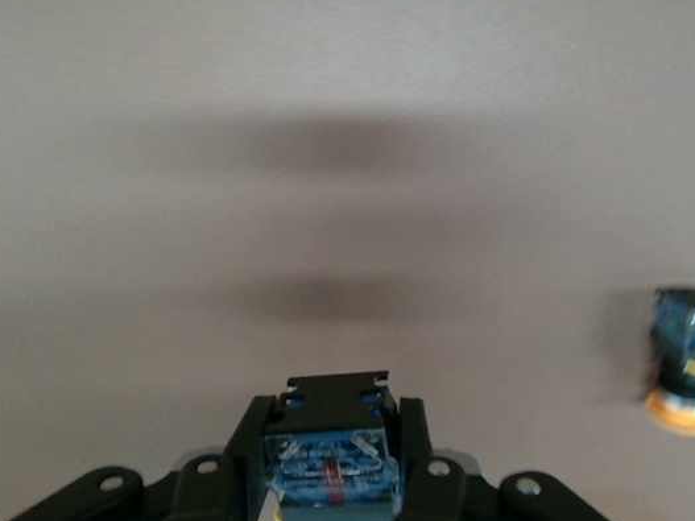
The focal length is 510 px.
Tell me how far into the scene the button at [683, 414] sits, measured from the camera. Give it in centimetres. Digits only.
29.4
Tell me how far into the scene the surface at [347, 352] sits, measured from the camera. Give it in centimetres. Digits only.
32.0
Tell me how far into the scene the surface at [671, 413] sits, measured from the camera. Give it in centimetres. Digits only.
29.7
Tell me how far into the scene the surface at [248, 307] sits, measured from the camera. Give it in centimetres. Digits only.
31.3
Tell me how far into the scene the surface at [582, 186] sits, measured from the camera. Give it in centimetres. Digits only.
28.4
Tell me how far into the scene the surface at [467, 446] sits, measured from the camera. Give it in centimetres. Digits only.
33.9
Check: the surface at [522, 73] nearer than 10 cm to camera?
Nope.
